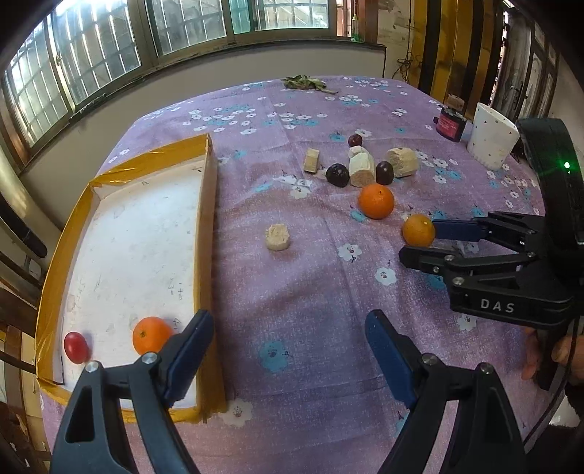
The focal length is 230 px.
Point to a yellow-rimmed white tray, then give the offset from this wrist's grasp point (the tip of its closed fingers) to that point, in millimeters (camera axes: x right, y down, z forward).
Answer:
(204, 233), offset (-68, -49, 44)

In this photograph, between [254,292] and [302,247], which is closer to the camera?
[254,292]

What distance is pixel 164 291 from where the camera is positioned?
0.178 meters

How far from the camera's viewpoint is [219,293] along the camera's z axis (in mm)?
176

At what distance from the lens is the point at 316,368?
0.458 feet

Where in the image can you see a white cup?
(492, 140)

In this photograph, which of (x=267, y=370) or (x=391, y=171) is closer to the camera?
(x=267, y=370)

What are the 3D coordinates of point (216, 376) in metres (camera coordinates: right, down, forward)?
(-0.048, 0.083, 0.128)

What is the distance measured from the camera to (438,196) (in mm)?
223

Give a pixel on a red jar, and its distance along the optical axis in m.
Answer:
(450, 124), 0.286 m

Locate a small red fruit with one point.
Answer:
(76,347)

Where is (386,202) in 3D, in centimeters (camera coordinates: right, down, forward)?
(9.2, -4.5, 19.2)

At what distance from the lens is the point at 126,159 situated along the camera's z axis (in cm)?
33.7

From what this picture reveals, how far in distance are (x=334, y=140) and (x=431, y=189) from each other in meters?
0.152

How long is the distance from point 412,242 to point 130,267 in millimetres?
280

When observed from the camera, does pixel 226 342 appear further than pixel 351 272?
No

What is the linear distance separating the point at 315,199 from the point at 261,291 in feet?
0.338

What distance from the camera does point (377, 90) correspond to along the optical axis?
45.5 cm

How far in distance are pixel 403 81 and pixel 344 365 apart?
1.682 meters

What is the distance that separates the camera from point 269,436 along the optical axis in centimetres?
11.3

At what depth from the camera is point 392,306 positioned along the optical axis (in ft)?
0.522
